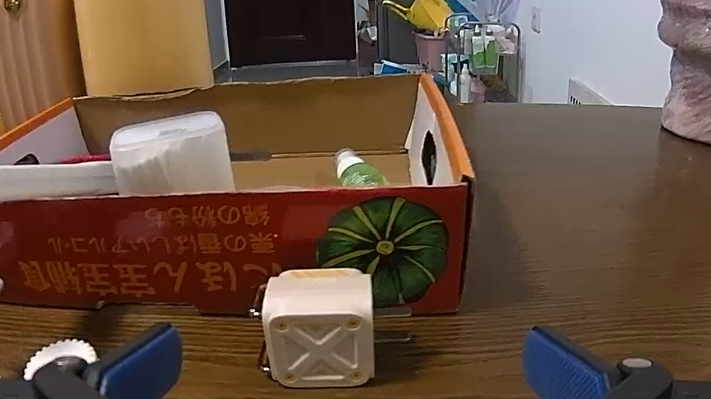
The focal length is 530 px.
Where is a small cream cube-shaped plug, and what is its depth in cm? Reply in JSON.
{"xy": [318, 328], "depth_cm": 19.8}
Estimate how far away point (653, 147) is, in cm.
45.9
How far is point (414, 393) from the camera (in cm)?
20.6
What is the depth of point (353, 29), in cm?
447.0
